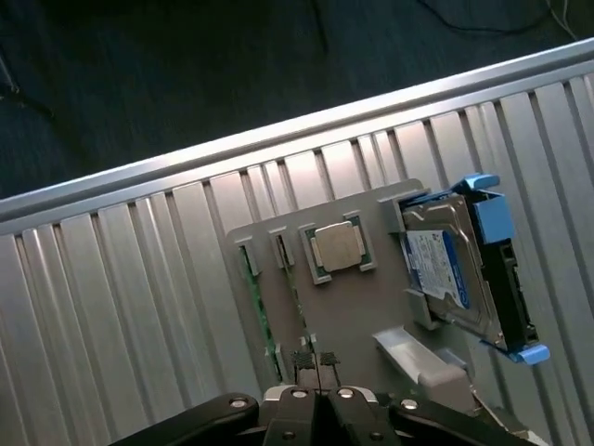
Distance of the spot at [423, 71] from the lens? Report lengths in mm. Close to 1274 millimeters.
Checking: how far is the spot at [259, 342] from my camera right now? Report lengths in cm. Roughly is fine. 37 centimeters.
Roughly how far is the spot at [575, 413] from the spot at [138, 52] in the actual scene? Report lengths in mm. Approximately 1442 millimeters.
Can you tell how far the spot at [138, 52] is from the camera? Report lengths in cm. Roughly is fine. Depth: 124 centimeters.
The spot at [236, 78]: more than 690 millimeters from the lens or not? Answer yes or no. yes
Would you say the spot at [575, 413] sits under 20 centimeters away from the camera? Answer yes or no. no
